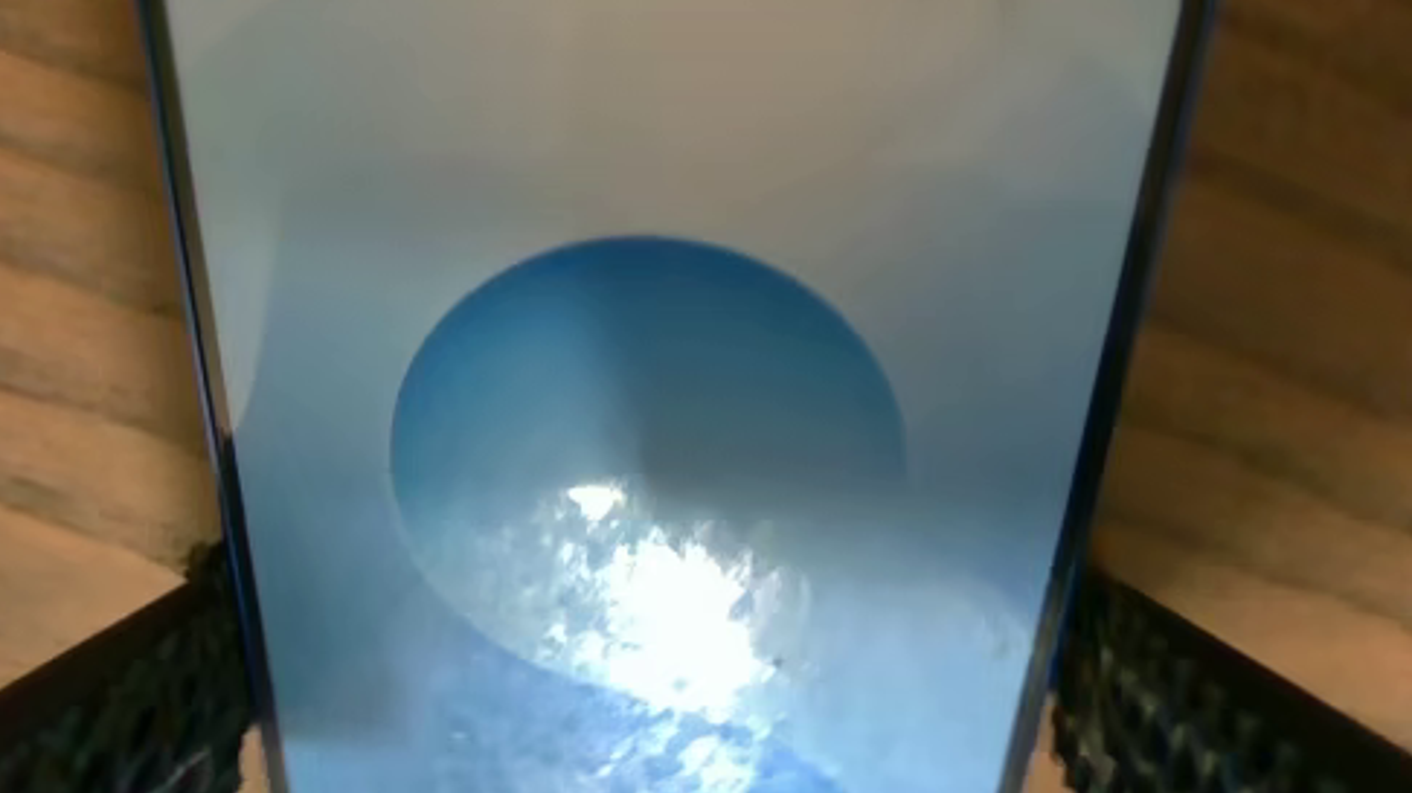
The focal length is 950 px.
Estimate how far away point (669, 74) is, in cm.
6.4
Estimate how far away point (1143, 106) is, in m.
0.065
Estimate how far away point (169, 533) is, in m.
0.094
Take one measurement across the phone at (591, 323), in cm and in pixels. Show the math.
Actual size ≈ 7.3 cm
Endpoints: (193, 323), (1134, 323)
Size in pixels = 1134 − 193 = 941 px
